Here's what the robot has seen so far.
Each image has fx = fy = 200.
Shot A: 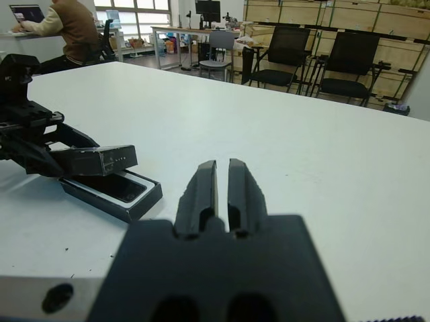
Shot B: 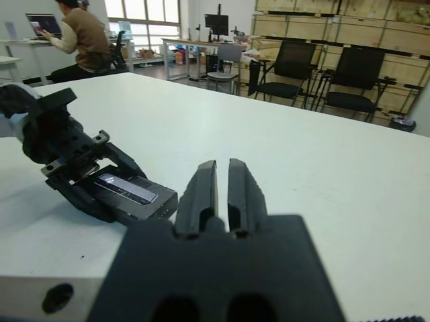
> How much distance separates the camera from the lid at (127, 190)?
0.23 m.
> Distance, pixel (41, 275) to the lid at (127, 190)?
0.10 m.
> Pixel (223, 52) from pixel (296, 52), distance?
0.87 m.
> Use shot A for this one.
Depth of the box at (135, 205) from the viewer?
0.20 m.
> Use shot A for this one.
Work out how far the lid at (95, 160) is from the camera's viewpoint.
0.21 m.
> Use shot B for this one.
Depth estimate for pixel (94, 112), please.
0.47 m.
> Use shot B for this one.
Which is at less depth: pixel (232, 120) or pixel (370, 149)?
Pixel (370, 149).
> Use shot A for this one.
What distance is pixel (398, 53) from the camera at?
1.99 m.
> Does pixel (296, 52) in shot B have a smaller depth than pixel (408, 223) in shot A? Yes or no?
No.
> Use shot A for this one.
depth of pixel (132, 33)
4.00 m.
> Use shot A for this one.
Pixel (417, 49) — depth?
1.89 m.
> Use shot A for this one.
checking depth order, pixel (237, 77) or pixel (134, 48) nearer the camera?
Pixel (237, 77).
